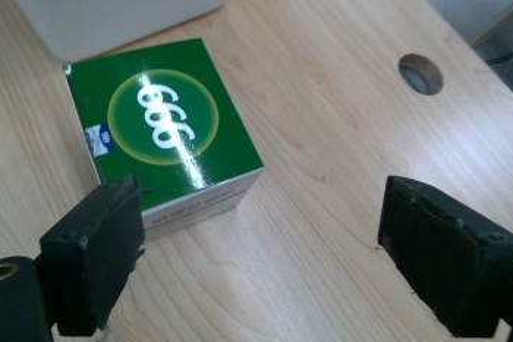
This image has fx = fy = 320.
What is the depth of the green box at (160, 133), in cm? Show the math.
Actual span ≈ 7.3 cm
Edges: (94, 158), (232, 106)
Apparent span = √((232 - 94)² + (158 - 106)²) = 147 px
Distance = focal length · actual span / apparent span = 320 · 7.3 / 147 = 15.9 cm
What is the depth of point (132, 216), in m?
0.086
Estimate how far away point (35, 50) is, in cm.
24.0
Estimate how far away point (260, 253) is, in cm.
22.0
